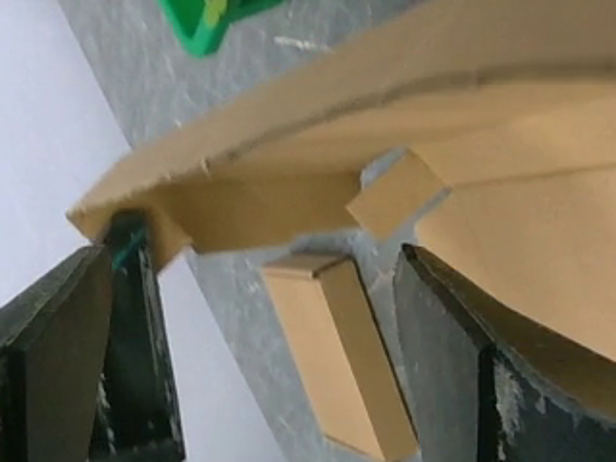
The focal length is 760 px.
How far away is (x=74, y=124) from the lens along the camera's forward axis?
805 mm

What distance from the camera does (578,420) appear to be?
0.242 feet

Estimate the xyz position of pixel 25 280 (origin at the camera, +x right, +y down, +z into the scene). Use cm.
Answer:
(-28.2, 4.9, 74.0)

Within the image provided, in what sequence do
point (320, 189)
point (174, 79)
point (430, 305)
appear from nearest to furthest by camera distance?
point (430, 305)
point (320, 189)
point (174, 79)

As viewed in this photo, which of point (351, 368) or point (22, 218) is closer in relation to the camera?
point (351, 368)

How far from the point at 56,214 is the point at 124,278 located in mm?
546

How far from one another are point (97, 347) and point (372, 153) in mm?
200

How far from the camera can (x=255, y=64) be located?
473 millimetres

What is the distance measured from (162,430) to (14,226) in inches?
21.88

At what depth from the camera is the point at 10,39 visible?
809 millimetres

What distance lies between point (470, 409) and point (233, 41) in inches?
16.15

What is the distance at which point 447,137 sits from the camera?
0.32 metres

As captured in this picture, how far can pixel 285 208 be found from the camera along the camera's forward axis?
32.4 cm

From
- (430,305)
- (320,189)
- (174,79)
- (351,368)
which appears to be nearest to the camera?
(430,305)

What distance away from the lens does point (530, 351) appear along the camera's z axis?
0.321ft

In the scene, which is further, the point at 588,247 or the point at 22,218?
the point at 22,218

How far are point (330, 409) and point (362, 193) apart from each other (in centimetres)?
21.4

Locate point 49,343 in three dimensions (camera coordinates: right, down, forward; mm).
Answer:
(-38, 17, 110)

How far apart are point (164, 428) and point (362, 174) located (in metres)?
0.15

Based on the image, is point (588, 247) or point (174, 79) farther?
point (174, 79)

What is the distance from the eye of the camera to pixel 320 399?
514 millimetres

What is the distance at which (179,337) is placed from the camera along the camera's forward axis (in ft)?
2.55

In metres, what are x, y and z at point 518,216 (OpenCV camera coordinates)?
(0.087, -0.006, 0.318)
